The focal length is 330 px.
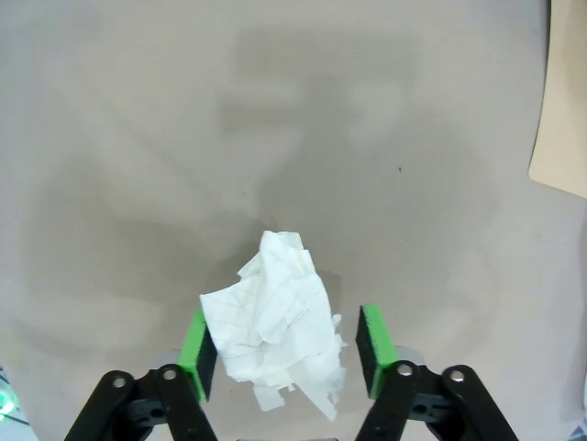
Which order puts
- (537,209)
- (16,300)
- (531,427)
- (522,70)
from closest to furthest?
(522,70), (537,209), (16,300), (531,427)

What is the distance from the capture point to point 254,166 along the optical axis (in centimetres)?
14.2

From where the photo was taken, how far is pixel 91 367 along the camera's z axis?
18.1cm

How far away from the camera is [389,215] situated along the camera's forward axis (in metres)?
0.148

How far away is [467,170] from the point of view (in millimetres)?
141

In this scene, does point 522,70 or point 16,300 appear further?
point 16,300

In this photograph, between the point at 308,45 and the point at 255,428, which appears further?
the point at 255,428

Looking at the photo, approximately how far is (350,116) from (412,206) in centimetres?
4.9

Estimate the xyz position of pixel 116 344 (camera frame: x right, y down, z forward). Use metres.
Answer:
(-0.107, 0.071, 0.174)

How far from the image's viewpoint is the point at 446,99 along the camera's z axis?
0.131 meters

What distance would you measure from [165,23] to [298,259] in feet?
0.388

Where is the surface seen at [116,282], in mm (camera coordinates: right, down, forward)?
(-95, 30, 160)

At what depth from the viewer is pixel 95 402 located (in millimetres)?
74

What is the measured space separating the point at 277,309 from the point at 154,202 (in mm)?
77

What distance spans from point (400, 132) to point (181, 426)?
0.135 m

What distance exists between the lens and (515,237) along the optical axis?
15.1 centimetres

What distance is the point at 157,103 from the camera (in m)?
0.133

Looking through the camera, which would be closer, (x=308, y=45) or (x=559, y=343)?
(x=308, y=45)

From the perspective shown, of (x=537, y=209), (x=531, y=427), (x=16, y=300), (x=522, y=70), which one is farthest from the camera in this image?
(x=531, y=427)

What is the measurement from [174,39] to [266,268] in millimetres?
106

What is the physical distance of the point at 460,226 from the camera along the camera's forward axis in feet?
0.490

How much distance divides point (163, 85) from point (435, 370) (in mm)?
213

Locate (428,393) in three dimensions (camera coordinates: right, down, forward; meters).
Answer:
(0.040, 0.049, 0.085)
